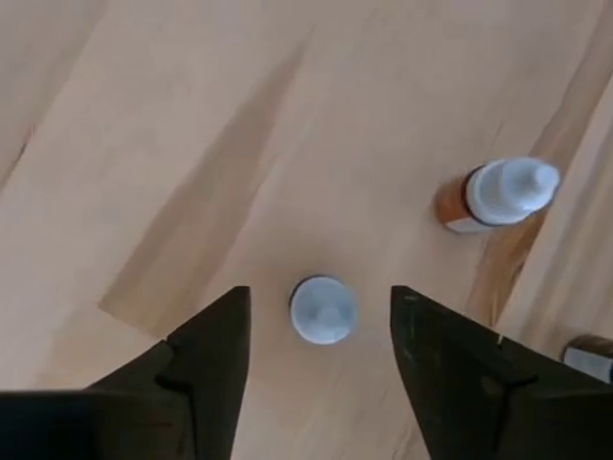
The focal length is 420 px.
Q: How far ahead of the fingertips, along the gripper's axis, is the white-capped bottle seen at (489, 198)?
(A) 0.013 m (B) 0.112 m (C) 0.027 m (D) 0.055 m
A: (A) 0.013 m
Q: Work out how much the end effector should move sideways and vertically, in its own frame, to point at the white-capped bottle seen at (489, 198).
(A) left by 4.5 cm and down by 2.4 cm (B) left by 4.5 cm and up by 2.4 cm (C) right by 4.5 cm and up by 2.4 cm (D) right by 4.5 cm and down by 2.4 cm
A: (C) right by 4.5 cm and up by 2.4 cm
